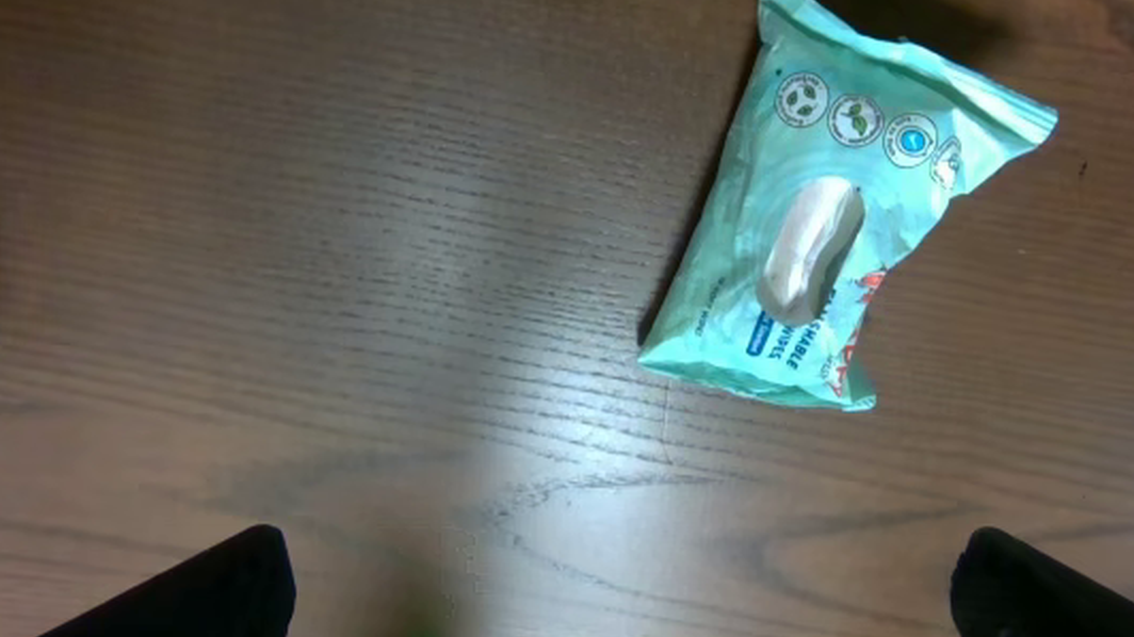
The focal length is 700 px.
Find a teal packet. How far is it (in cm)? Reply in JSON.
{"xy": [875, 128], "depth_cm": 18.1}
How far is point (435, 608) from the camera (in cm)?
31.4
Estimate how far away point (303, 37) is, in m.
0.199
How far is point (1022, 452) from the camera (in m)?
0.283
